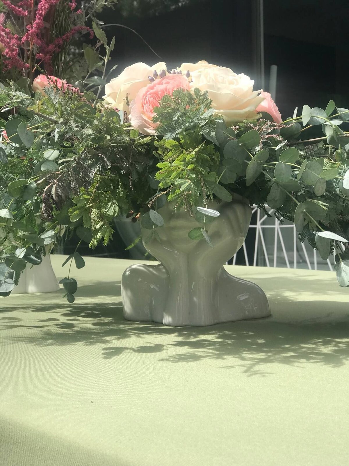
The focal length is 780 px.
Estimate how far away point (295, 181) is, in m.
0.781
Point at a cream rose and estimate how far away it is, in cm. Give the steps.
Pixel: (227, 91)
Opposite edges: (183, 63), (255, 111)
Apparent size = √((255 - 183)² + (111 - 63)²) = 87 px
Physical size ≈ 9.2 cm
Depth = focal length × physical size / apparent size = 780 × 9.2 / 87 = 82.5 cm
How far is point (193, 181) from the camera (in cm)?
77.6
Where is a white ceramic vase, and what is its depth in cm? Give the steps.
Pixel: (193, 272)
Opposite edges: (124, 314), (249, 222)
Apparent size = √((249 - 124)² + (314 - 222)²) = 155 px
Physical size ≈ 18.3 cm
Depth = focal length × physical size / apparent size = 780 × 18.3 / 155 = 92.1 cm
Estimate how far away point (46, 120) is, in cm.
80.0
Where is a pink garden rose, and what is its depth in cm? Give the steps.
Pixel: (152, 101)
Opposite edges: (132, 125), (176, 74)
Apparent size = √((176 - 132)² + (125 - 74)²) = 67 px
Physical size ≈ 7.2 cm
Depth = focal length × physical size / apparent size = 780 × 7.2 / 67 = 83.8 cm
